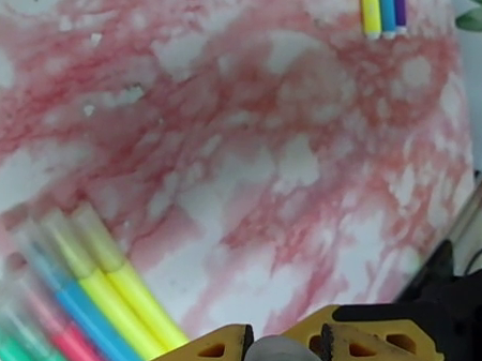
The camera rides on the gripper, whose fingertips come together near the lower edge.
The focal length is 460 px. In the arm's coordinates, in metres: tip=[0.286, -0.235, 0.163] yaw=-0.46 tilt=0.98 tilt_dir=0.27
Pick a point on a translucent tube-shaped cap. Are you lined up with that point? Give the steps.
Translucent tube-shaped cap: pixel (92, 229)
Going straight down, the gripper lands at: (56, 246)
Gap right in the image ~ 0.021 m
Gap up in the image ~ 0.008 m
Image right, in the arm's axes = (cos(yaw), sin(yaw)) = (cos(-0.46), sin(-0.46)) = (0.896, -0.444)
Image up, in the arm's axes = (-sin(yaw), cos(yaw)) = (0.444, 0.896)
Move = gap right * image right + gap up * image up = 0.021 * (0.896, -0.444) + 0.008 * (0.444, 0.896) = (0.022, -0.002) m
New position = tip + move = (0.286, -0.235) + (0.022, -0.002) = (0.308, -0.237) m
Distance to move = sqrt(0.022**2 + (-0.002)**2) = 0.022 m
Lined up (within 0.02 m)? 0.022 >= 0.02, so no
